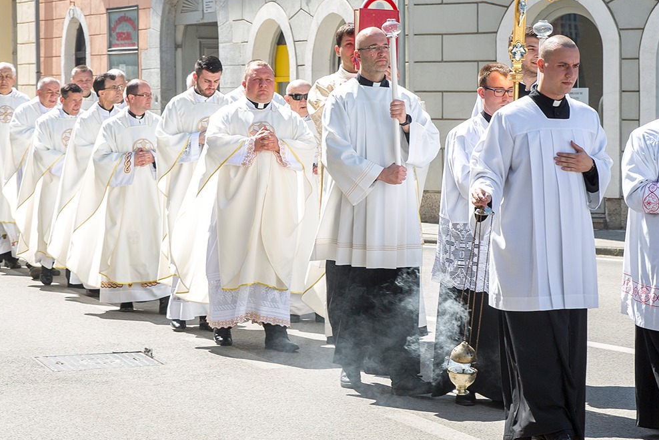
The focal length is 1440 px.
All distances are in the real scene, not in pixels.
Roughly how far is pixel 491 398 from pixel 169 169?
13.9 ft

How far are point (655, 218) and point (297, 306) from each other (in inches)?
163

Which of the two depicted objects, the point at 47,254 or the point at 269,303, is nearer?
the point at 269,303

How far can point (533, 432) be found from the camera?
250 inches

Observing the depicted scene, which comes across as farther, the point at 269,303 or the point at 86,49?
the point at 86,49

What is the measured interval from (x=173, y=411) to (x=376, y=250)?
1520 millimetres

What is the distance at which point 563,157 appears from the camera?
6538 millimetres

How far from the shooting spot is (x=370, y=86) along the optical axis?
325 inches

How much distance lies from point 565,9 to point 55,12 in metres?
12.6

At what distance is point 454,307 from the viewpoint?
7.94 m

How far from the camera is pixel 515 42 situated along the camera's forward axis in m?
8.14

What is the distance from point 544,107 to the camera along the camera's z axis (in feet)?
21.7

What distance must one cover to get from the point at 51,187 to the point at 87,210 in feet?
4.29

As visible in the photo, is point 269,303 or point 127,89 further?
point 127,89

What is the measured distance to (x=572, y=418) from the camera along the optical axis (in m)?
6.40

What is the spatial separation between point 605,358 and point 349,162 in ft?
7.10

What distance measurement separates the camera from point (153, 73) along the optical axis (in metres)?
23.3

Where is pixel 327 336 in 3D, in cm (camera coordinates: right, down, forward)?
(-1, 79, 985)

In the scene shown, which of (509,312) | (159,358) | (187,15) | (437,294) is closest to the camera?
(509,312)

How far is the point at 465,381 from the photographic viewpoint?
292 inches

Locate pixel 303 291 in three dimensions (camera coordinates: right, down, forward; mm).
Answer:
(-178, 479, 9711)

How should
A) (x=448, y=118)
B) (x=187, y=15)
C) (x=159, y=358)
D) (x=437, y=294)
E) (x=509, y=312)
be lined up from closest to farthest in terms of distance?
1. (x=509, y=312)
2. (x=159, y=358)
3. (x=437, y=294)
4. (x=448, y=118)
5. (x=187, y=15)

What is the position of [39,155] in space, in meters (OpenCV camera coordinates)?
(-2.72, -0.60, 13.38)
